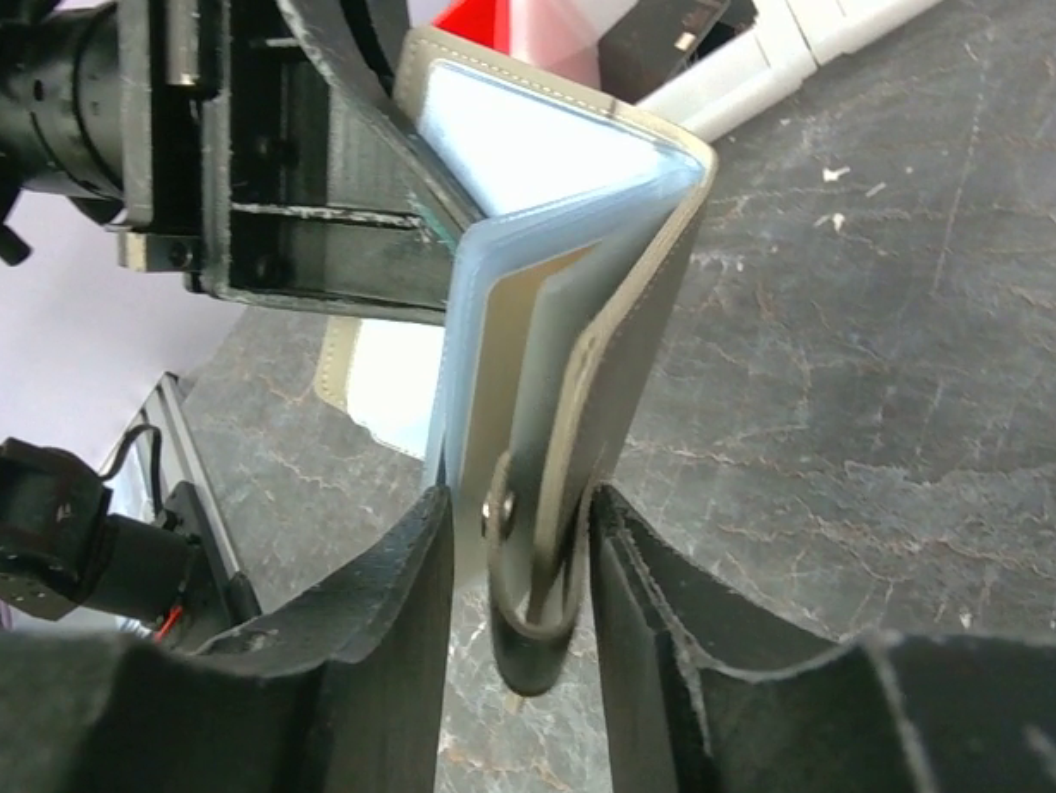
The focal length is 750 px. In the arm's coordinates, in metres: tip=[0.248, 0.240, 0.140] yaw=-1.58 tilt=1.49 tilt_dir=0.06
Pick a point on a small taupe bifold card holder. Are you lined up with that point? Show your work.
Small taupe bifold card holder: pixel (556, 343)
Going straight down, the gripper lands at: (521, 498)
Offset right in the picture: about 0.026 m
Offset up in the picture: about 0.013 m
Picture right, in the arm's axes = (cos(yaw), sin(yaw)) = (cos(-1.58), sin(-1.58)) = (-0.009, -1.000)
Picture up, in the arm's axes = (-sin(yaw), cos(yaw)) = (1.000, -0.009)
Move = offset right * picture right + offset up * picture up = 0.026 * (-0.009, -1.000) + 0.013 * (1.000, -0.009) = (0.013, -0.026) m
Target = tip + move = (0.248, 0.240) + (0.013, -0.026) = (0.261, 0.214) m
Length of the move = sqrt(0.013^2 + (-0.026)^2) = 0.029 m
Lined up (within 0.02 m)? 0.029 >= 0.02, so no
